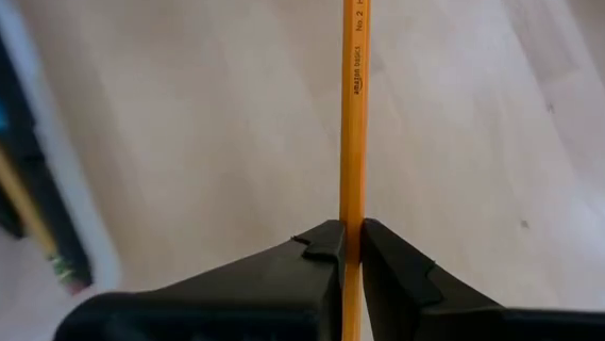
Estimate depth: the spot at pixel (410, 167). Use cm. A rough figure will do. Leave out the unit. 19
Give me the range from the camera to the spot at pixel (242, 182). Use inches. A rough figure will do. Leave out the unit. 7
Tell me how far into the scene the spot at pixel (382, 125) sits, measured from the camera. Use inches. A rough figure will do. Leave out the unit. 8
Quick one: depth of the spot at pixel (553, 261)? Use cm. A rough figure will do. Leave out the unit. 20
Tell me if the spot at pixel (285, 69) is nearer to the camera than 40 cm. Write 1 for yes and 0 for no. 1
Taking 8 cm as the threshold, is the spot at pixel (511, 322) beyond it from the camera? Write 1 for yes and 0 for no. 0
